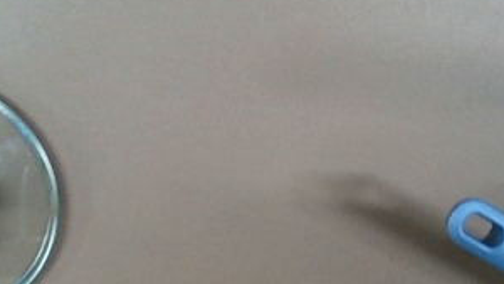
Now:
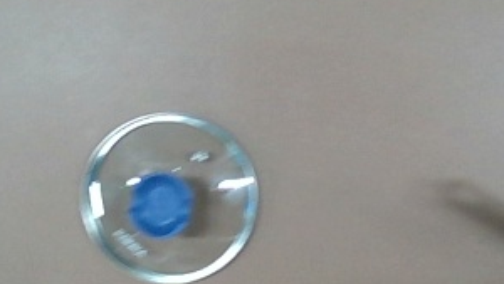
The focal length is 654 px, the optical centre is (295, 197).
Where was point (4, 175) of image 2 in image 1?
out of view
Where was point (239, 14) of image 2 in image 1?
out of view
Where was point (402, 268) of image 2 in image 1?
out of view
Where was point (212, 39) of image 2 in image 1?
out of view
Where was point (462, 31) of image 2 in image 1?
out of view
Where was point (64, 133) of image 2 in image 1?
out of view
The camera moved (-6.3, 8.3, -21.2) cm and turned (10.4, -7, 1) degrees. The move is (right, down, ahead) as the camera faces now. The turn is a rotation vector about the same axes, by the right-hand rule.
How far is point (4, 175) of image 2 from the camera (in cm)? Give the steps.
Match in image 1: out of view, so can't triangulate
Depth: about 65.4 cm
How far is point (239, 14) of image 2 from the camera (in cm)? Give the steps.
Match in image 1: out of view, so can't triangulate
Depth: about 64.1 cm
